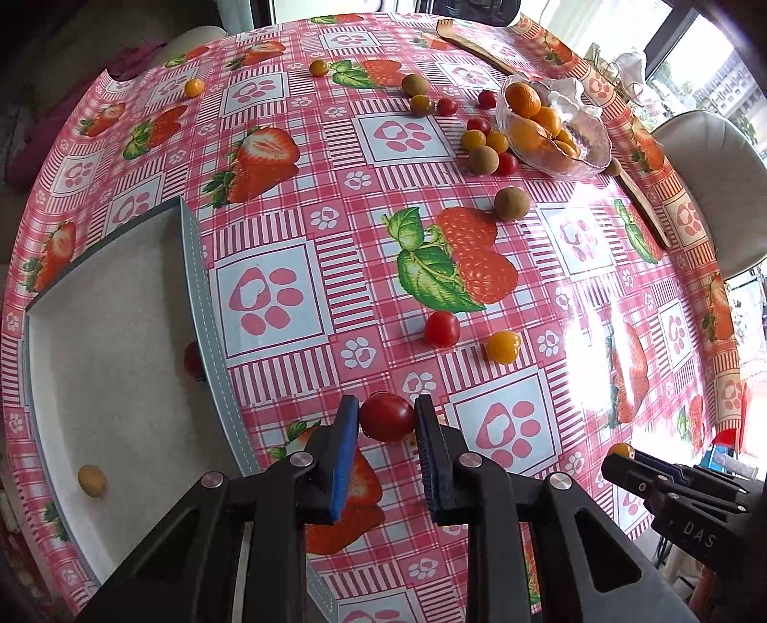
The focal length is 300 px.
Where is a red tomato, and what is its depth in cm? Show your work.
Location: (387, 416)
Edges: (386, 391), (386, 443)
Size in the image = 443 - 391 = 52 px
Physical size ≈ 2.1 cm
Distance from the camera = focal length * physical size / size in the image = 300 * 2.1 / 52 = 12.1 cm
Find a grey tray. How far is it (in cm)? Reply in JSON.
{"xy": [202, 273], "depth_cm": 15.8}
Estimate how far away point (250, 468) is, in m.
0.130
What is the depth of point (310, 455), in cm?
7.6
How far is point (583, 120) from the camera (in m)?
0.212
